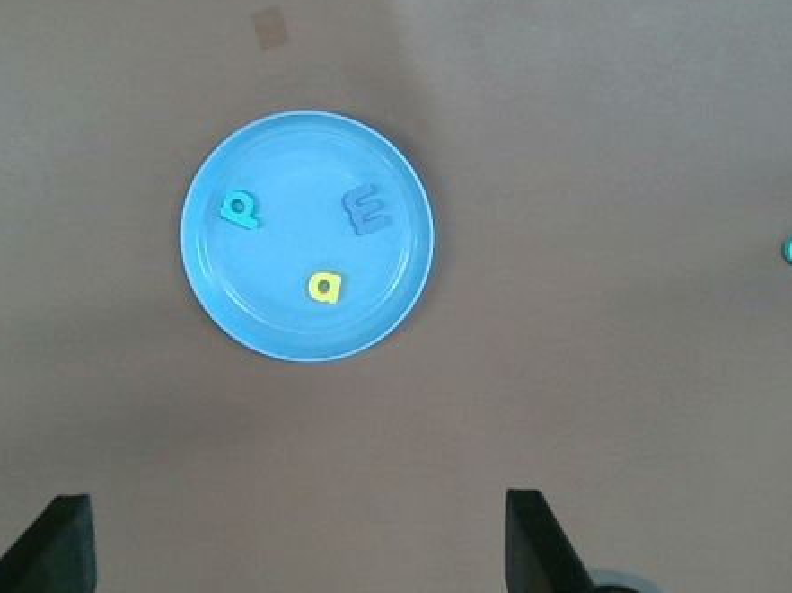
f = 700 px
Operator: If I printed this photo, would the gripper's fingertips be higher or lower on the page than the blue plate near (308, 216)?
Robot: The gripper's fingertips are lower in the photo.
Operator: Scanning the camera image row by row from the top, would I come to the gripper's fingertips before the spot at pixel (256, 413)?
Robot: No.
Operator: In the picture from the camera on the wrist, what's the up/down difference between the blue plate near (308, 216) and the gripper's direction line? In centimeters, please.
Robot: That's 4.7 cm up, gripper frame.
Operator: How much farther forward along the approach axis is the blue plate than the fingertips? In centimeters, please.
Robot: Something like 40.3 cm.
